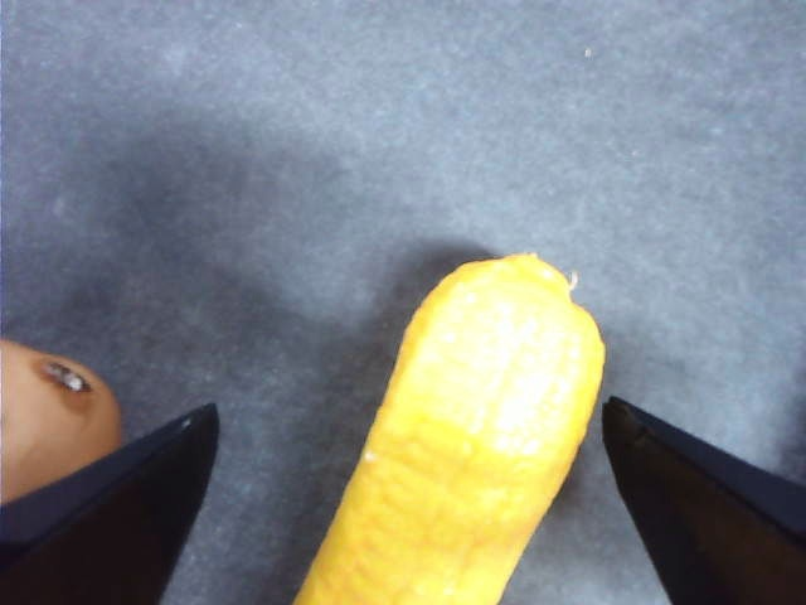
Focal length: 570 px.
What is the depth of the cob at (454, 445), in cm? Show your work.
Physical size: about 3.9 cm
Edges: (376, 413), (559, 489)
Size in the image = sqrt((559 - 376)^2 + (489 - 413)^2) = 198 px
Distance from the camera = focal length * physical size / size in the image = 570 * 3.9 / 198 = 11.2 cm
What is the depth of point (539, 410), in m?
0.106
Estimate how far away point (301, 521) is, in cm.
15.3
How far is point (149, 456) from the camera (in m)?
0.101
